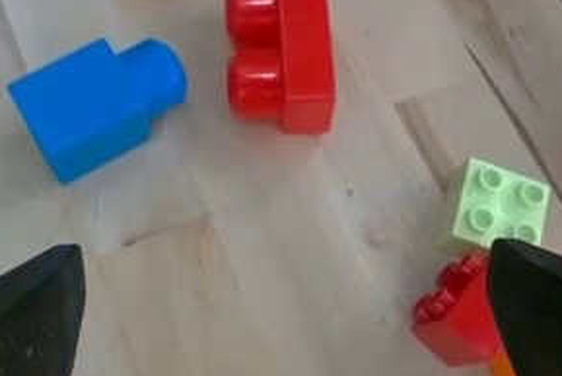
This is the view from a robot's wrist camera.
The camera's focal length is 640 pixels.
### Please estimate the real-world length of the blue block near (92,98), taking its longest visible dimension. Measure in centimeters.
Approximately 5.7 cm.

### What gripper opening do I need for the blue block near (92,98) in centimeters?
Approximately 4.0 cm.

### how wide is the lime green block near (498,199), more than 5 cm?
No.

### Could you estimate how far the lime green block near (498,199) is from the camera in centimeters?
Approximately 22.7 cm.

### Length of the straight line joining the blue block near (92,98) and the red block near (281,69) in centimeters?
Approximately 6.7 cm.

